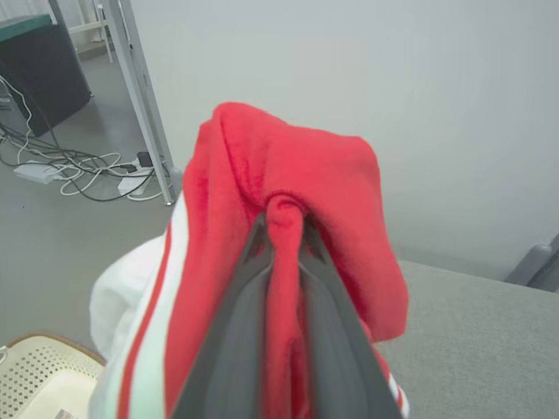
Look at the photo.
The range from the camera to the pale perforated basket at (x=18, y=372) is 59.7 cm.
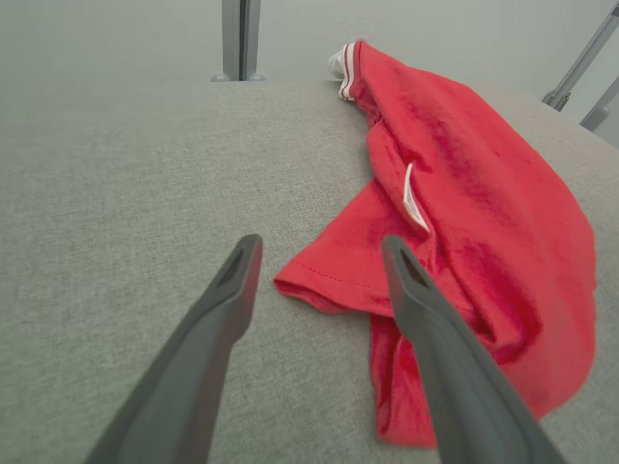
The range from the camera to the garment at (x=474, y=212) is 17.3 cm.
